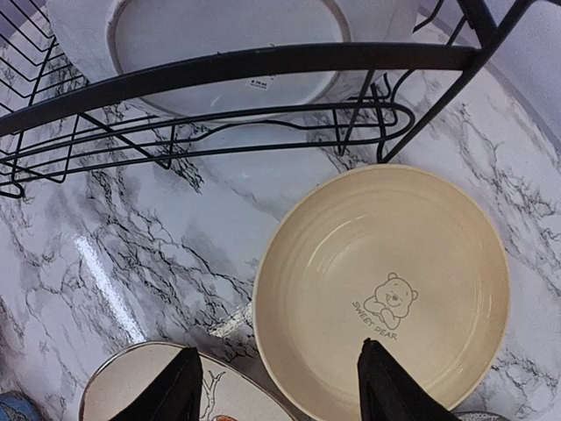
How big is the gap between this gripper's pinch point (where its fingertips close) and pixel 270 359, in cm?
10.8

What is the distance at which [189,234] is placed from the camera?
0.786ft

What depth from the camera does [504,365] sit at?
0.617 feet

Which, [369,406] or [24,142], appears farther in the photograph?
[24,142]

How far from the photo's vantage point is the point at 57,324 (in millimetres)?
230

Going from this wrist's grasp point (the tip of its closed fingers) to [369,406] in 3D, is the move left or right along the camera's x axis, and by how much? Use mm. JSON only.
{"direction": "right", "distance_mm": 28}

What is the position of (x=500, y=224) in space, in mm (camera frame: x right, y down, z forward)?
(203, 14, 218)

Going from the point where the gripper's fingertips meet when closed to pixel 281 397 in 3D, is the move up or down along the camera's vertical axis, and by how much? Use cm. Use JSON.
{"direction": "down", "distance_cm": 9.4}

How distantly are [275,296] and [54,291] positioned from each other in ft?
0.73

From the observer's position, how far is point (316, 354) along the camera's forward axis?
0.675 feet

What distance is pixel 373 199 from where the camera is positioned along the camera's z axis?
223 mm

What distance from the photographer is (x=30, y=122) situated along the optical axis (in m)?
0.11

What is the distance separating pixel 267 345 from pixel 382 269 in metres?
0.10

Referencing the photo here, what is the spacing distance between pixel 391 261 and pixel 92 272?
0.846 feet

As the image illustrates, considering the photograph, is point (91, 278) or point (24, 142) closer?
point (91, 278)

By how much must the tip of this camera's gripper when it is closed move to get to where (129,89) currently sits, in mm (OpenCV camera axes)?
(-58, -97, 8)

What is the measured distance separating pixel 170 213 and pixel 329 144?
14.4 cm

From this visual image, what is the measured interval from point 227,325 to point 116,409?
0.13 meters

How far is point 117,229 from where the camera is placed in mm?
246

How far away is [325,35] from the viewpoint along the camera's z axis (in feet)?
0.37

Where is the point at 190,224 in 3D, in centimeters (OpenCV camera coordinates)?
(-6.8, 1.3, 24.2)

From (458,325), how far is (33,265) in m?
0.41

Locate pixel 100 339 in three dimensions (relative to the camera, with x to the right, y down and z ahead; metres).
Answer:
(-0.157, 0.119, 0.224)

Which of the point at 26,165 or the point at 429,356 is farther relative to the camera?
the point at 26,165

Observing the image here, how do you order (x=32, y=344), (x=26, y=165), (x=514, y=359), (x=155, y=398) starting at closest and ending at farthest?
(x=155, y=398) < (x=514, y=359) < (x=32, y=344) < (x=26, y=165)

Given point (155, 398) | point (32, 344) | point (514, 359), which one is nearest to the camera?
point (155, 398)

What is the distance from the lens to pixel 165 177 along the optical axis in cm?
25.3
